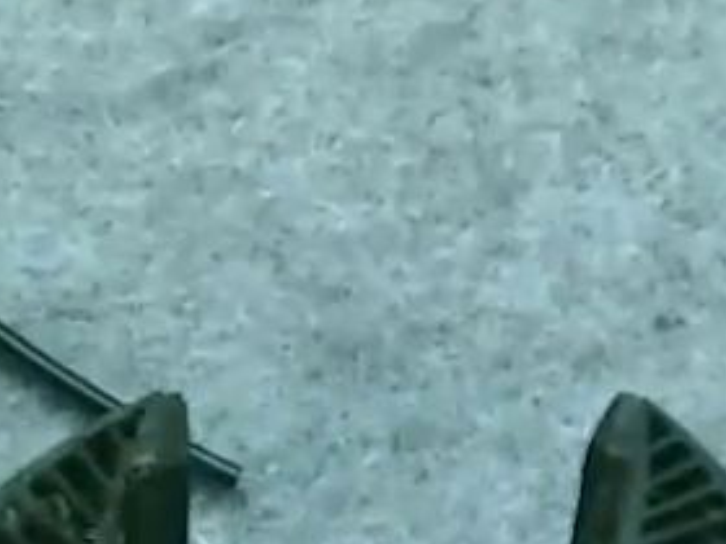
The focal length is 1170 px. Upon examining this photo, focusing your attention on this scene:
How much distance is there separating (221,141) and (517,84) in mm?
40

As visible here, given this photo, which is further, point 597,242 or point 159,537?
point 597,242

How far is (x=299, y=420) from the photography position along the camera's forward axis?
0.480 feet

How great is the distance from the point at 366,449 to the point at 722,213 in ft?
0.18

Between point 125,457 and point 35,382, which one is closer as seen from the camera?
point 125,457

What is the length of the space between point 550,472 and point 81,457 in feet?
0.21

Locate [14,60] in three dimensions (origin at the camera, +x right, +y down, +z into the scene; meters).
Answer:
(-0.045, -0.027, 0.148)

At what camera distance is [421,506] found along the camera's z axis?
0.482 ft

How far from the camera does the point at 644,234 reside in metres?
0.15

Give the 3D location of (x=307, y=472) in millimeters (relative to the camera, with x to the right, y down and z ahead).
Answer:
(-7, 25, 146)

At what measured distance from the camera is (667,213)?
0.15 m

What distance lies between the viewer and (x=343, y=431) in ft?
0.48

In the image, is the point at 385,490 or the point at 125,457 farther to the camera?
the point at 385,490

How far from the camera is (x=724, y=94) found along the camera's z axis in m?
0.16

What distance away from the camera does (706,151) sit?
0.516 ft

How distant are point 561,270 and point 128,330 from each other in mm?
56

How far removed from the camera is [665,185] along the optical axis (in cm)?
15.6

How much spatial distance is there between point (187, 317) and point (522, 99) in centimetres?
5.2

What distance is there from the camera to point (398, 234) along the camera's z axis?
5.94 inches

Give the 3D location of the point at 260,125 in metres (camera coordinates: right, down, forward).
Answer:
(-0.013, -0.019, 0.151)
